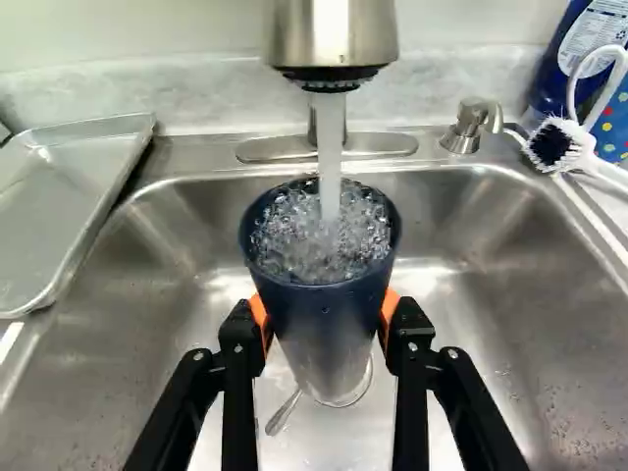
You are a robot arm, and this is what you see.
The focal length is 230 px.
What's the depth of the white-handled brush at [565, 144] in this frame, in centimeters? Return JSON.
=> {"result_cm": 26.9}
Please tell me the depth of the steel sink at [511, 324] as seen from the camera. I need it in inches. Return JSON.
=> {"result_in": 13.1}
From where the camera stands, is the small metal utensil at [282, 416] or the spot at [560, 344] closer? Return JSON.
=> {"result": "spot at [560, 344]"}
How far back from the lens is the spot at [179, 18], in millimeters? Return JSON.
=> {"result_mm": 298}
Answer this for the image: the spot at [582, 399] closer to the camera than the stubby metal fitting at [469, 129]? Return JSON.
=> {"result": true}
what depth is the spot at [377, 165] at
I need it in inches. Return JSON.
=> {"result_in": 12.6}
